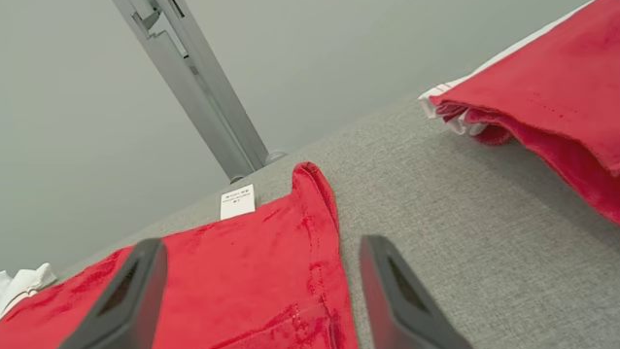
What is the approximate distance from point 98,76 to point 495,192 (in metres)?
0.55

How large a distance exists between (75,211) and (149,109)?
8.30 inches

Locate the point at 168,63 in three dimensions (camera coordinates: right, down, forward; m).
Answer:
(-0.190, -0.149, 0.640)

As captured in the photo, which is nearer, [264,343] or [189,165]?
[264,343]

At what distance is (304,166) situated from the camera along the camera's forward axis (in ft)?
1.07

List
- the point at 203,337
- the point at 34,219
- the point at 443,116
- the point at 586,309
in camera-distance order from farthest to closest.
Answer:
1. the point at 34,219
2. the point at 443,116
3. the point at 203,337
4. the point at 586,309

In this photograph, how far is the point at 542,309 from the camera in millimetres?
194

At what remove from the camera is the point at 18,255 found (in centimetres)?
72.8

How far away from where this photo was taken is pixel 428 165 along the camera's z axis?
0.990ft

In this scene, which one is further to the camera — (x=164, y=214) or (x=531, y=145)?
(x=164, y=214)

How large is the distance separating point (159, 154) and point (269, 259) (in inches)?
18.22

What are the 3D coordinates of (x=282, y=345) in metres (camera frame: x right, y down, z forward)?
(-0.012, 0.078, 0.214)

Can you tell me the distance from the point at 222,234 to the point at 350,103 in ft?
1.38

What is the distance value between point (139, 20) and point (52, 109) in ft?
0.58

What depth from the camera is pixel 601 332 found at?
179 millimetres

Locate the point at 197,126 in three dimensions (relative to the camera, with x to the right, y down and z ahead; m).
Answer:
(-0.161, -0.069, 0.685)

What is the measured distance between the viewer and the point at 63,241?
731 millimetres

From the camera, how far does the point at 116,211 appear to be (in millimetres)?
722

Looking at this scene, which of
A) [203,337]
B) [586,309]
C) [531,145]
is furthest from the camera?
[203,337]

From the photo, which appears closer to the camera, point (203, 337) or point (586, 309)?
point (586, 309)

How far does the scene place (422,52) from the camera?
0.69 m

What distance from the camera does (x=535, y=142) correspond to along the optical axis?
0.701ft

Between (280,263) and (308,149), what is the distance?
0.16m
